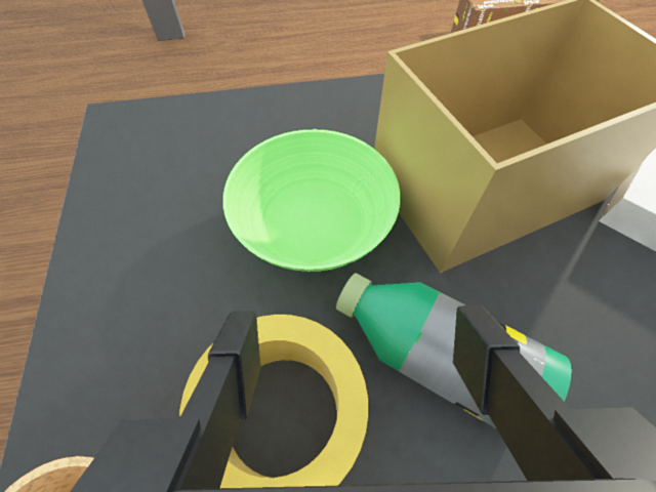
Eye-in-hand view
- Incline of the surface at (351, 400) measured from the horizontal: 0 degrees
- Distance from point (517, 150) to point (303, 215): 23.1 cm
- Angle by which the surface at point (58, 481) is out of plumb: 1 degree
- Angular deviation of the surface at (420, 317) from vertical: 83 degrees
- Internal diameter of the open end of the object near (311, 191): 13.8 cm
